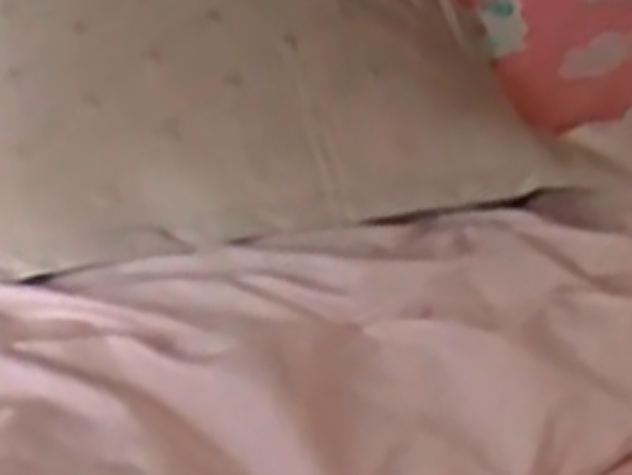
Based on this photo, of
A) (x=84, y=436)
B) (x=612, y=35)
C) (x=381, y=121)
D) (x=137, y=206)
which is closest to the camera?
(x=84, y=436)

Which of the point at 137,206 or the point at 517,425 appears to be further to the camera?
the point at 137,206

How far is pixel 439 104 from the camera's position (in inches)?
41.98

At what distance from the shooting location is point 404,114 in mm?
1063

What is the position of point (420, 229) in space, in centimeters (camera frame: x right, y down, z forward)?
(7.0, -0.5, 93.9)

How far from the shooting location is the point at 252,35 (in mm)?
1043

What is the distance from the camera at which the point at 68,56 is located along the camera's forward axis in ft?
3.211

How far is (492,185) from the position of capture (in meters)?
0.930

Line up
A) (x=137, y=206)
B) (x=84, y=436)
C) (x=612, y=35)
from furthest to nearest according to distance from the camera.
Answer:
(x=612, y=35) → (x=137, y=206) → (x=84, y=436)

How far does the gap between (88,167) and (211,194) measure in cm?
8.6

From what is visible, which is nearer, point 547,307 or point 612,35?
point 547,307

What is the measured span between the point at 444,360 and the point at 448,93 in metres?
0.328

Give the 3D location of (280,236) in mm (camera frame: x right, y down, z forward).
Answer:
(-24, -1, 920)

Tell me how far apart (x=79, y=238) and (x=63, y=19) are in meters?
0.199

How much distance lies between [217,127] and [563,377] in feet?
1.005

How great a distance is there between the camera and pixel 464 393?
2.553 ft

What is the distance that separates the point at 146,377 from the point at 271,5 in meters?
0.388

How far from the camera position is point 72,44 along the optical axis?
3.230ft

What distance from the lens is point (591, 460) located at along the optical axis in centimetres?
78.2

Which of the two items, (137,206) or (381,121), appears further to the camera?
(381,121)

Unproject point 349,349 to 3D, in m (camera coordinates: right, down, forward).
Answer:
(0.020, 0.066, 0.823)

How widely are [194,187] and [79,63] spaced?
5.31 inches

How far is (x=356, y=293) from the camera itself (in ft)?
2.770
